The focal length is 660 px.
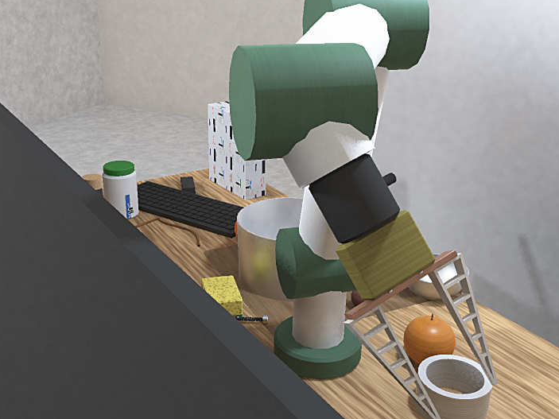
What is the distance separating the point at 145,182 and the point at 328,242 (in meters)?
0.85

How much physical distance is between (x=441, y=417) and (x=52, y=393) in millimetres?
523

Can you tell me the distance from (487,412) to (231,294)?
1.416 ft

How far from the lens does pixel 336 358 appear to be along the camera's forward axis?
0.93m

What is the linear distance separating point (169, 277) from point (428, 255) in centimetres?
24.5

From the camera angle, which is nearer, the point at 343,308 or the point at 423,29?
the point at 423,29

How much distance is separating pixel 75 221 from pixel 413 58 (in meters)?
0.40

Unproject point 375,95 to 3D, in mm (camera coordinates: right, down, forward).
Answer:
(82, -98, 562)

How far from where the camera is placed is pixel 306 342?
3.122ft

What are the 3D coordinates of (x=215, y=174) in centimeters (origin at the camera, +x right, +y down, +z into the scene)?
(-16.3, -8.8, 166.5)

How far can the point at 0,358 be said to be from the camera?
4.372ft

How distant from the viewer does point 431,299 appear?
113.8 cm

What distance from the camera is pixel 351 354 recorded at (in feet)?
3.10

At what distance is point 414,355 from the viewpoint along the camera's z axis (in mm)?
957

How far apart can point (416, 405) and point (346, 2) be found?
1.752 ft

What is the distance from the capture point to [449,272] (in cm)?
119.7

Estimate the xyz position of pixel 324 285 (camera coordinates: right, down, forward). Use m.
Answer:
(0.062, 0.104, 0.899)

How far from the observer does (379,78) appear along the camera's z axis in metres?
0.74

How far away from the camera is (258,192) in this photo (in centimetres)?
158.7
